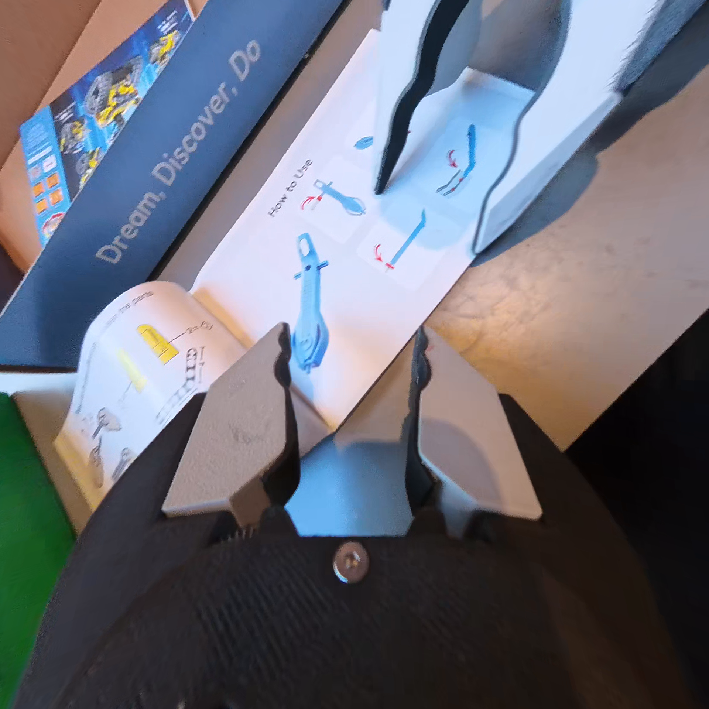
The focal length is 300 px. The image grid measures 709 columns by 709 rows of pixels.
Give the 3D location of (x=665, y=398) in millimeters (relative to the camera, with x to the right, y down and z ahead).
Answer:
(189, 27, 181)

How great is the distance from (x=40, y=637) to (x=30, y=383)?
10.86 inches

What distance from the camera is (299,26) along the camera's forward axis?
17.5 centimetres

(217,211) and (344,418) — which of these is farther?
(217,211)

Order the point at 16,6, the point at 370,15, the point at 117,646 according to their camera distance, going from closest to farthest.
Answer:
1. the point at 117,646
2. the point at 370,15
3. the point at 16,6

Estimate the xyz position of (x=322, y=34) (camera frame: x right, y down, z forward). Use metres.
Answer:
(-0.020, -0.205, 0.190)

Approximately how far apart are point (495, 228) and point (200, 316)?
0.155 m

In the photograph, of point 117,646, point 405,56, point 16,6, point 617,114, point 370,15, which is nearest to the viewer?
point 117,646

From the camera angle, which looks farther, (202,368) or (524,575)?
(202,368)

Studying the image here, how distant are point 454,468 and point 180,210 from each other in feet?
0.710

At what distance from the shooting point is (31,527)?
186 mm

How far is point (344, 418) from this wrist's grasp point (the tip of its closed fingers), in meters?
0.050

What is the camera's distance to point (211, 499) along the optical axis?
2.48 inches

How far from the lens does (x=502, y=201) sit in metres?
0.120

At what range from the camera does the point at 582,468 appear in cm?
19.5

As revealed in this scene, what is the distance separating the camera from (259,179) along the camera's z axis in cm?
19.2

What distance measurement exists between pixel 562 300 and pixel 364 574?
0.472 ft

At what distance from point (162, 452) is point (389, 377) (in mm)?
107

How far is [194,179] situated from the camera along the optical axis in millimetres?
184

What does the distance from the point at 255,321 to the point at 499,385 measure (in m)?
0.138

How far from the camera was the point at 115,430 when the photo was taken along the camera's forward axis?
16.5 cm

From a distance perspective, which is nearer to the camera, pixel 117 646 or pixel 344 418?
pixel 117 646

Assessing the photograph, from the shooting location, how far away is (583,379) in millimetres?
133

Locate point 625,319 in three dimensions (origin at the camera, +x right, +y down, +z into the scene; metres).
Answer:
(0.119, -0.015, 0.131)

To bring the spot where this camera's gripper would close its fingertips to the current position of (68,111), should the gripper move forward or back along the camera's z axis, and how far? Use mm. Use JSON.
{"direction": "forward", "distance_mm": 92}

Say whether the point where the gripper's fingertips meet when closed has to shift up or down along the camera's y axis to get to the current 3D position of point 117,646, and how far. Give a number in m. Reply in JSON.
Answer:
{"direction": "down", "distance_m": 0.055}

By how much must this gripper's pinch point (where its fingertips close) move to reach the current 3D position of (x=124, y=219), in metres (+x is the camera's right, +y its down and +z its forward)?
(-0.131, -0.062, 0.017)
